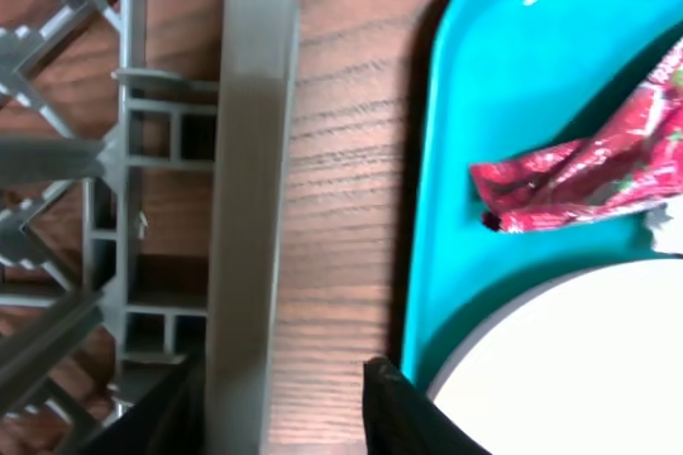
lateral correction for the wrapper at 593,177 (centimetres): right 10.5
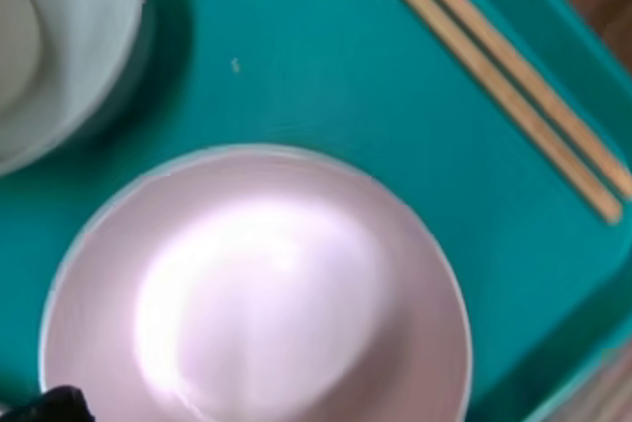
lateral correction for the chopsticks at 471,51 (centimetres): right 3.6
